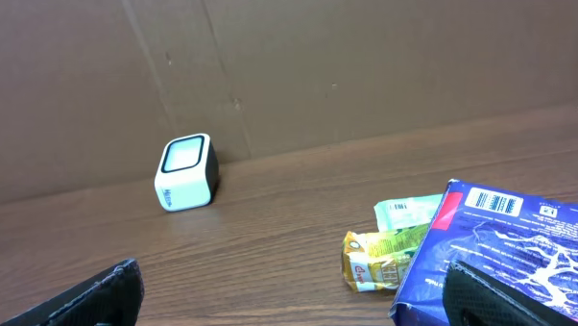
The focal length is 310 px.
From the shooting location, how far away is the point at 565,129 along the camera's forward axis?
47.7cm

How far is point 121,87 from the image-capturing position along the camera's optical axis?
2.065 ft

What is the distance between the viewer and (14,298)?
1.385ft

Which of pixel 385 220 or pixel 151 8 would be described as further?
pixel 151 8

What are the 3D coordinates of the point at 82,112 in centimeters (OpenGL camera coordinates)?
(-44.2, 10.9, -66.2)

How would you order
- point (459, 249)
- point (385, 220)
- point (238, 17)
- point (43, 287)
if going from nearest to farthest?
point (459, 249), point (385, 220), point (43, 287), point (238, 17)

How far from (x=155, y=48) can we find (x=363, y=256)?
53.5cm

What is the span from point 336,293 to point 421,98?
42.2cm

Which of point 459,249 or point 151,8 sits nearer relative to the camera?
point 459,249

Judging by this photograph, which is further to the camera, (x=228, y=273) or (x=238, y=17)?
(x=238, y=17)

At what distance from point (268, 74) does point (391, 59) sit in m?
0.23

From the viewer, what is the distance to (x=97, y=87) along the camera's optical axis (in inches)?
24.99

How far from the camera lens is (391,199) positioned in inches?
16.70

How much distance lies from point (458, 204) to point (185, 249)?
1.146 ft

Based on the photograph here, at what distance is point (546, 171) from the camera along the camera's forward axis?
1.306 feet

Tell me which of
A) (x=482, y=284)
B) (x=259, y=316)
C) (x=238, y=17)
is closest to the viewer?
(x=482, y=284)

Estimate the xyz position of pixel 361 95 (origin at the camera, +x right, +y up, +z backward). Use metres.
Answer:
(0.138, 0.128, -0.591)

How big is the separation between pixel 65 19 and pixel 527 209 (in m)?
0.75

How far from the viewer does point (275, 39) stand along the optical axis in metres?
0.56

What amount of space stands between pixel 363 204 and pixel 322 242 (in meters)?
0.09

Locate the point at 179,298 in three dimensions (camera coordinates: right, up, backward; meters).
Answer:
(-0.124, -0.153, -0.351)

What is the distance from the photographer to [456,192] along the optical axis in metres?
0.23

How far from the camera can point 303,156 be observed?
2.020 ft
